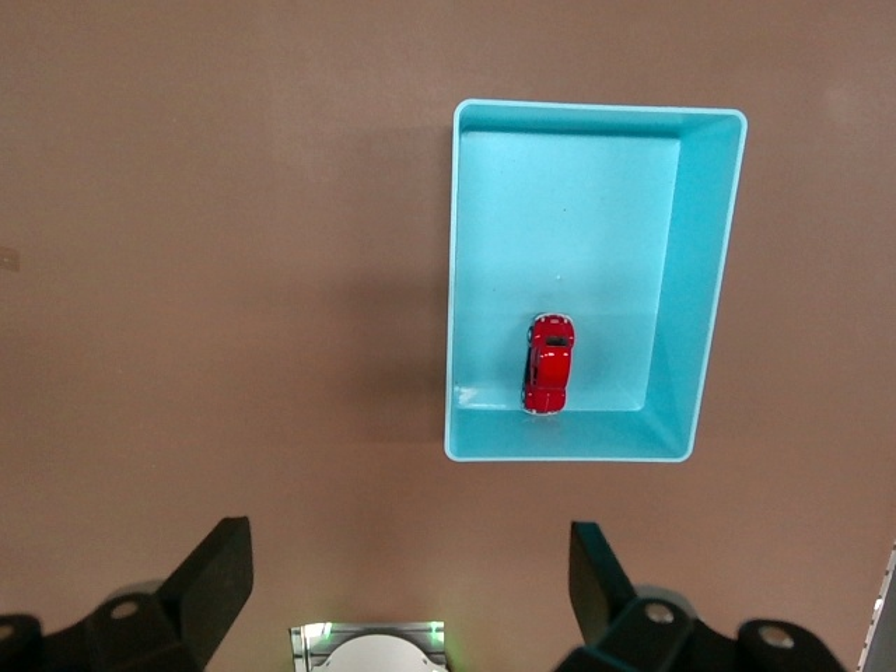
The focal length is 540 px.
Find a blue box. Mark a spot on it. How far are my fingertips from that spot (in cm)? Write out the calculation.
Where the fingertips would meet: pixel (415, 535), depth: about 16.4 cm
Blue box: pixel (592, 210), depth: about 55.2 cm
Ahead = object depth - fingertip depth = 55.2 - 16.4 = 38.8 cm
Right of the fingertips: about 15.5 cm
Down from the fingertips: about -19.0 cm
Straight-line distance = sqrt(ahead^2 + right^2 + down^2) = sqrt(38.8^2 + 15.5^2 + (-19.0)^2) = 45.9 cm
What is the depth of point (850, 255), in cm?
57.3
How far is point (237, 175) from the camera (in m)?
0.53
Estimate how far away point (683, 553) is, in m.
0.67
